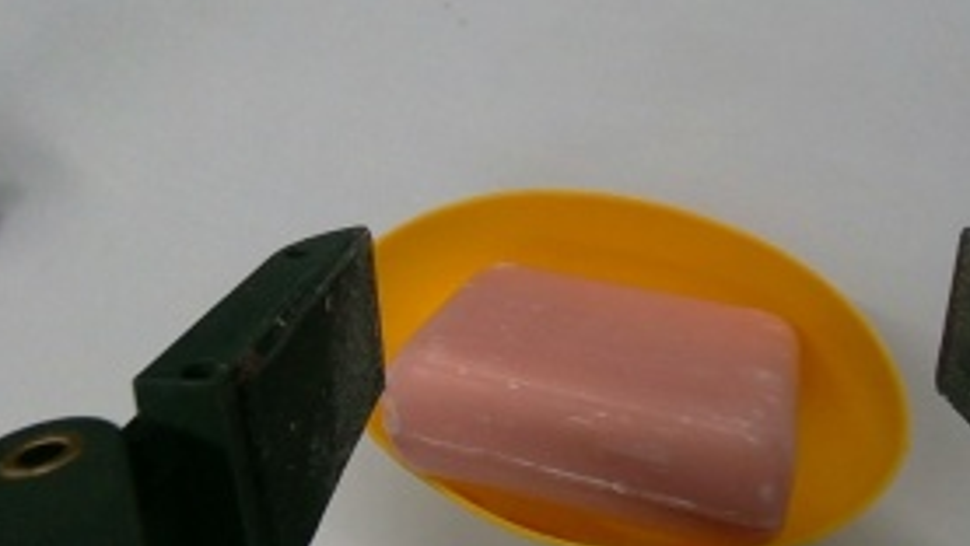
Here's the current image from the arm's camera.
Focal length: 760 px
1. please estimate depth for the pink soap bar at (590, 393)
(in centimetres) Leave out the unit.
13.6
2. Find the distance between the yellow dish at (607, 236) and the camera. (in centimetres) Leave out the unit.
18.3
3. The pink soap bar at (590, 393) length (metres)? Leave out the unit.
0.072
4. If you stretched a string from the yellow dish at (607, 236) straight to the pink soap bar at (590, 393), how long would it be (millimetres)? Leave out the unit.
56
